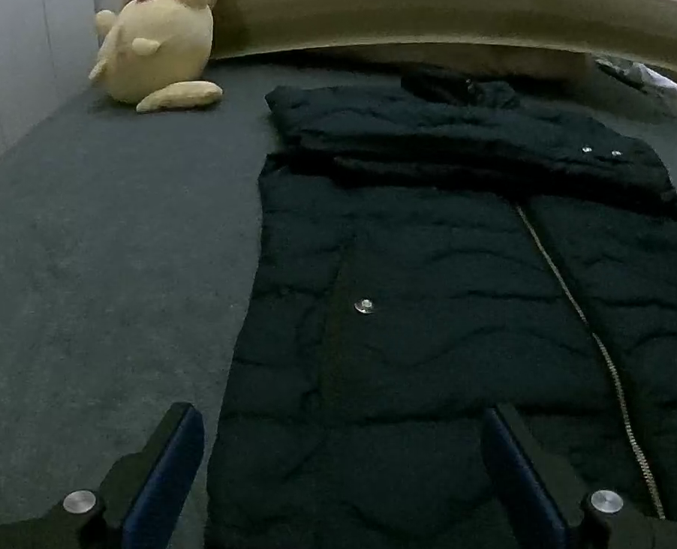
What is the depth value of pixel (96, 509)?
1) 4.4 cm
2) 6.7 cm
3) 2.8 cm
2) 6.7 cm
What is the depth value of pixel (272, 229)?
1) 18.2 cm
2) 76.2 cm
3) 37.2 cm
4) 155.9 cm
3) 37.2 cm
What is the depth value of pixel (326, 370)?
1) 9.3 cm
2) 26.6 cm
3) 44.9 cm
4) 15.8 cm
2) 26.6 cm
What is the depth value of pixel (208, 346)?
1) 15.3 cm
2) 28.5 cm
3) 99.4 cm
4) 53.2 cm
2) 28.5 cm
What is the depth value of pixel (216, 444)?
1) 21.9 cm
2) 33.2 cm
1) 21.9 cm
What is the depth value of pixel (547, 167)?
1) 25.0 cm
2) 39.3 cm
2) 39.3 cm
